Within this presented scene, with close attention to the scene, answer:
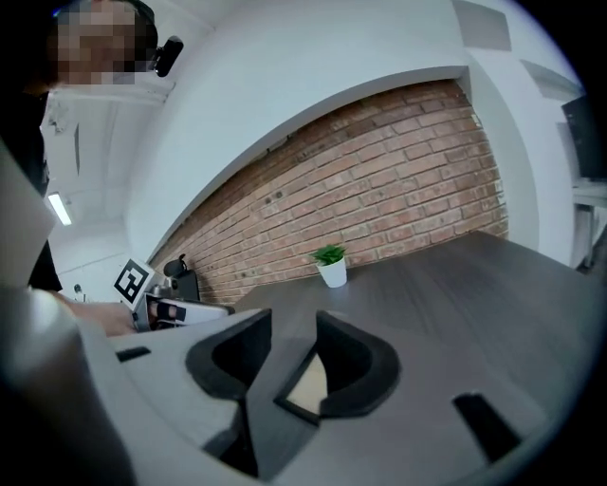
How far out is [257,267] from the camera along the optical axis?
86.3 centimetres

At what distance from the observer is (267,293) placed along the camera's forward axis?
70.7 centimetres

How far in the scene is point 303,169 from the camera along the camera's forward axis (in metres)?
0.617

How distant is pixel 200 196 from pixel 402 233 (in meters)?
1.105

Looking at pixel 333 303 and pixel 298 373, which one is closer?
pixel 298 373

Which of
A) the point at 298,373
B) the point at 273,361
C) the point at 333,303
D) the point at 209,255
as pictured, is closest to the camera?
the point at 298,373

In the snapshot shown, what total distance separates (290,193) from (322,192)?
0.518 ft

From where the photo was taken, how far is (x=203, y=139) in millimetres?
638

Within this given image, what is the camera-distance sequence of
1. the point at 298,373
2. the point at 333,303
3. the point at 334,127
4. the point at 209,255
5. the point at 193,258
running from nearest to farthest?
the point at 298,373 → the point at 333,303 → the point at 334,127 → the point at 209,255 → the point at 193,258

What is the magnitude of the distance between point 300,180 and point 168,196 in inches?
44.02

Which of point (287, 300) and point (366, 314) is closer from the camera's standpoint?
point (366, 314)

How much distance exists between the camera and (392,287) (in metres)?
0.372

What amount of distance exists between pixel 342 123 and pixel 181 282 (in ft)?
5.261

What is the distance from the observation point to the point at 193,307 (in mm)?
168

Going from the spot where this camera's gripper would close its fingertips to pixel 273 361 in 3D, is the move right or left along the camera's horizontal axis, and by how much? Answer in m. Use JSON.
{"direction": "left", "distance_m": 0.048}

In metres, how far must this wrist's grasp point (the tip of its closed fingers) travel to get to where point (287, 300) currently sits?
0.491

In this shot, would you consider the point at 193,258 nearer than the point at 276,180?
No

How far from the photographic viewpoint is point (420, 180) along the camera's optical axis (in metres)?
0.443

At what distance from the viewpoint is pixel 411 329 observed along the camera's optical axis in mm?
215

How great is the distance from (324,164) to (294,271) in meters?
0.549

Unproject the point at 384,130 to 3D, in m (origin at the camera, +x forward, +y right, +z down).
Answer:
(0.444, 0.356, -0.464)

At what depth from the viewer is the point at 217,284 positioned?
43.23 inches

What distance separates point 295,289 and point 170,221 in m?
1.192

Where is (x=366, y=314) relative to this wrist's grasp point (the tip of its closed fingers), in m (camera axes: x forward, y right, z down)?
(0.213, 0.181, 0.125)

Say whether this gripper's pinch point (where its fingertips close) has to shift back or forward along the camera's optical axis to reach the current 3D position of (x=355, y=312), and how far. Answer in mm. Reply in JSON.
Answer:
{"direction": "forward", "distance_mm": 238}

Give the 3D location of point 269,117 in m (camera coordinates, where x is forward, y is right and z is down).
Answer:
(0.475, -0.113, -0.522)

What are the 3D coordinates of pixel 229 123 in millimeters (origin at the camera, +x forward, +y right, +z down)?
(550, -333, -594)
